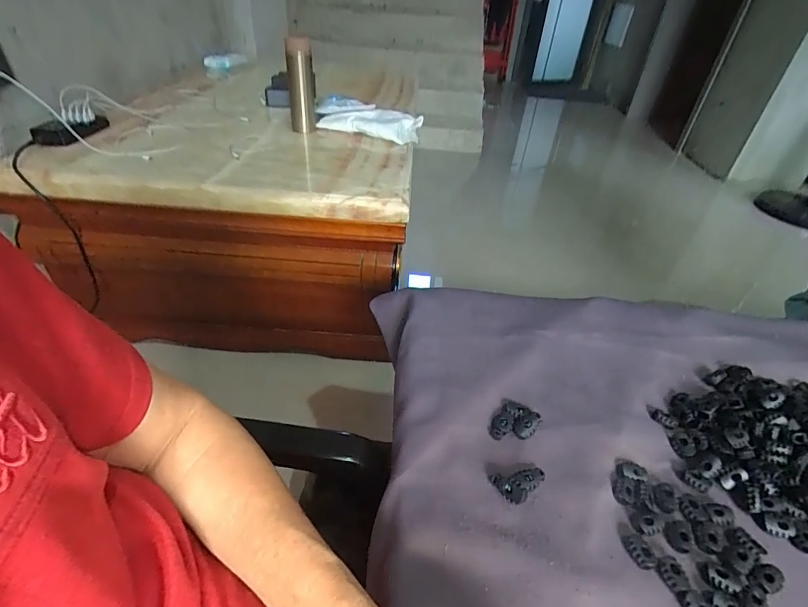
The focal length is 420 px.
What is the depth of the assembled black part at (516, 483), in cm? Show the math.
Edge pixels: (490, 482), (544, 473)
Physical span ≈ 4.5 cm
Span in the image = √((544 − 490)² + (482 − 473)²) = 55 px
Depth = focal length × physical span ÷ span in the image = 420 × 4.5 ÷ 55 = 34.4 cm
